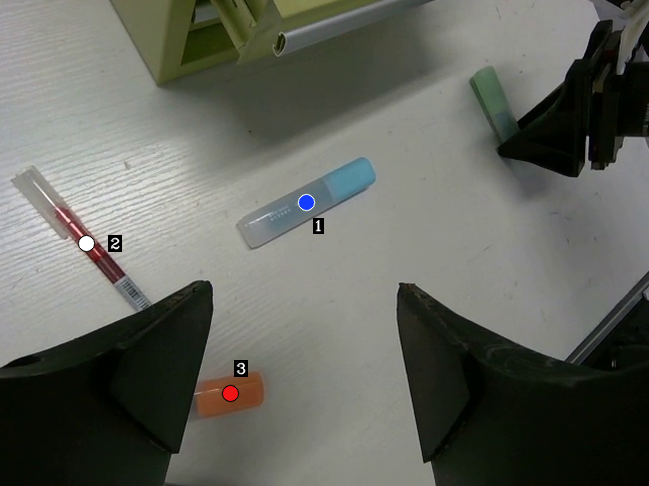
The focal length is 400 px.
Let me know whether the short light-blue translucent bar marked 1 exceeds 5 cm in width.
no
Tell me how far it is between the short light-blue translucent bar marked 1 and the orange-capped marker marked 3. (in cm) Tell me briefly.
Approximately 14.4 cm.
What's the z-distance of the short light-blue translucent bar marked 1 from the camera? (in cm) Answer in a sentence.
The depth is 29.7 cm.
